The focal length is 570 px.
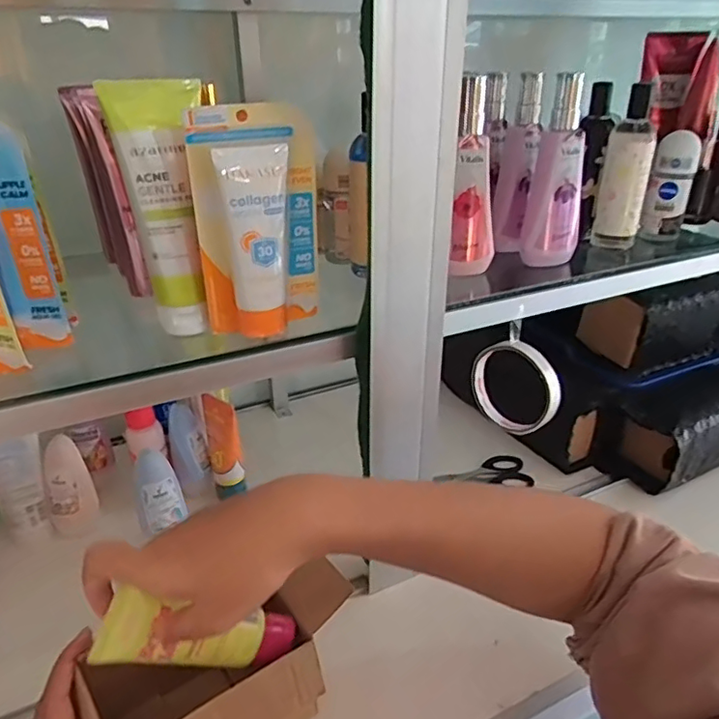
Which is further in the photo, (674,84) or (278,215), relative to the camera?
(674,84)

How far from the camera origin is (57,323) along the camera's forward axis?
1.246ft

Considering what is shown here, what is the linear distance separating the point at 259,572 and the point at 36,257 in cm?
24.0

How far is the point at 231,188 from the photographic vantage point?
340 millimetres

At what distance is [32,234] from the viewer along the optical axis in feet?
1.154

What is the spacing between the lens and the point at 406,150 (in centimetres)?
33.9

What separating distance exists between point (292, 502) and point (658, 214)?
1.612ft

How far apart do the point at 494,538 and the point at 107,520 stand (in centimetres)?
40.7

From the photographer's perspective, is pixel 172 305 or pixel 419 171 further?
pixel 172 305

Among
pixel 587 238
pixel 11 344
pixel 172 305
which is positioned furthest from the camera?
pixel 587 238

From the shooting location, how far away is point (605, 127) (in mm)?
546

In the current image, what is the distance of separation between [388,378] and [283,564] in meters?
0.155

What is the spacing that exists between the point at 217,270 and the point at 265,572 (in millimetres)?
192

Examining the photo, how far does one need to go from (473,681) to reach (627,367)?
39.5 centimetres

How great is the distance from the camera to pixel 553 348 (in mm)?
691

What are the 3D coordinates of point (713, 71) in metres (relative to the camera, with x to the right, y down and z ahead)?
(0.373, -0.303, 0.603)

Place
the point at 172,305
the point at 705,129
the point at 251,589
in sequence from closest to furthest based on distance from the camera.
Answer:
the point at 251,589 → the point at 172,305 → the point at 705,129

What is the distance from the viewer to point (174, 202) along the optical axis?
0.365 metres

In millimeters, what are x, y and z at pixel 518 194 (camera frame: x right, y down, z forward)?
(149, -154, 533)

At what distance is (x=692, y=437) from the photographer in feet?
1.912

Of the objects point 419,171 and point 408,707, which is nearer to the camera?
point 419,171

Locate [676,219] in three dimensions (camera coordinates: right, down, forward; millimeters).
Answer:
(323, -142, 581)

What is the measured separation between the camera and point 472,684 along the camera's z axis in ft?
1.514
